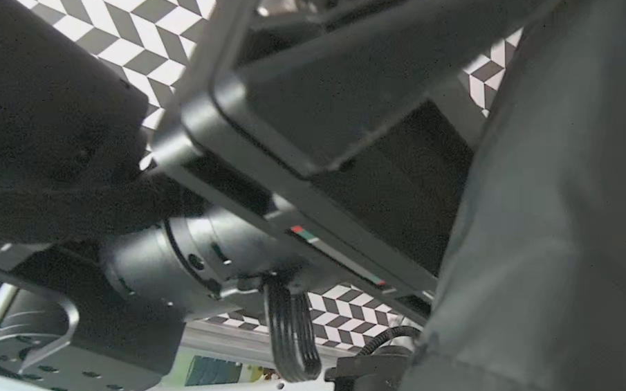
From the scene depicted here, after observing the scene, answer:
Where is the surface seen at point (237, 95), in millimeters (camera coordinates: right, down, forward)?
(-9, -12, 73)

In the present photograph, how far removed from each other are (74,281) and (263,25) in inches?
5.77

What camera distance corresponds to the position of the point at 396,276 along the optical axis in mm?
110

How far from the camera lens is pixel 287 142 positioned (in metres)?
0.077

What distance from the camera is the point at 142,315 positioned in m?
0.203

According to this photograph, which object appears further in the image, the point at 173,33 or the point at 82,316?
the point at 173,33

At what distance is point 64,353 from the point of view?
0.202 m

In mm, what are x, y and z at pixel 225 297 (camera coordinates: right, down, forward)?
(-28, 34, 174)

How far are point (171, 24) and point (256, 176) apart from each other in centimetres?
46.7

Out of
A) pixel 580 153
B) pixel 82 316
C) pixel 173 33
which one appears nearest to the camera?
pixel 580 153

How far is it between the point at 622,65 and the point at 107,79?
0.472 ft

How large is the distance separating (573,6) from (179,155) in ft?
0.223

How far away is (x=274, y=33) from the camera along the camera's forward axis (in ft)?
0.248

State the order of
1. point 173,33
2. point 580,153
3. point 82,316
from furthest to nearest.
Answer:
point 173,33
point 82,316
point 580,153

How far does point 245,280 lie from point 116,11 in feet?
1.371

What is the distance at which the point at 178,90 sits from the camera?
3.48 inches

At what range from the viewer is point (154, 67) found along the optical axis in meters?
0.544

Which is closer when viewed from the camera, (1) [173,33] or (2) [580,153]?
(2) [580,153]

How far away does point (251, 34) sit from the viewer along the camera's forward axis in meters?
0.077

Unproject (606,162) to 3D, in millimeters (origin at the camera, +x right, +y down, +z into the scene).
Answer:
(42, -5, 59)

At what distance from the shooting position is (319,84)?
0.071 metres

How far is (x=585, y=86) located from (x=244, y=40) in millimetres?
50
